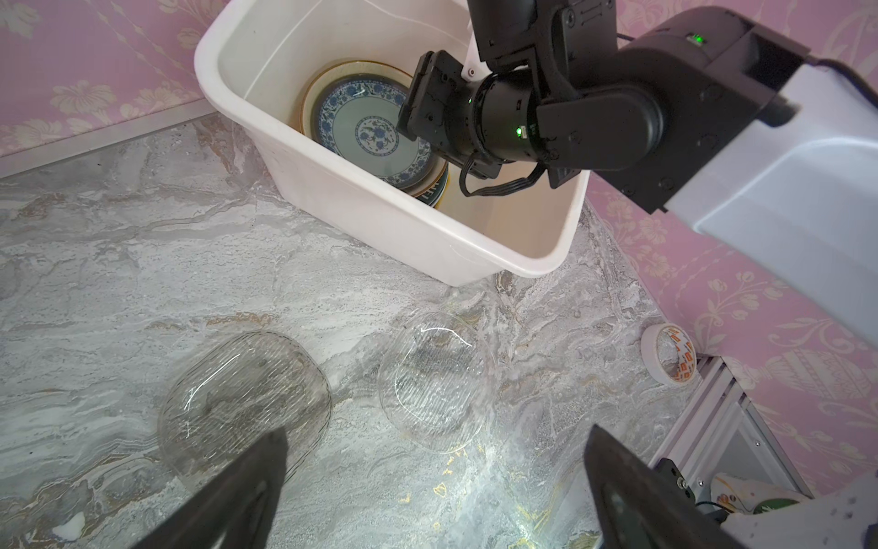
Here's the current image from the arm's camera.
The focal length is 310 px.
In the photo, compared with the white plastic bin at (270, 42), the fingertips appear lower.
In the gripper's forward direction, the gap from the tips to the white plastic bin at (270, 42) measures 27.5 centimeters.
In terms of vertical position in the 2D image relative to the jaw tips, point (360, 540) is further down.
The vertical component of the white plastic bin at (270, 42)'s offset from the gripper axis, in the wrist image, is 13.4 centimeters up.
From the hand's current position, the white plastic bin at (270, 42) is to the left.
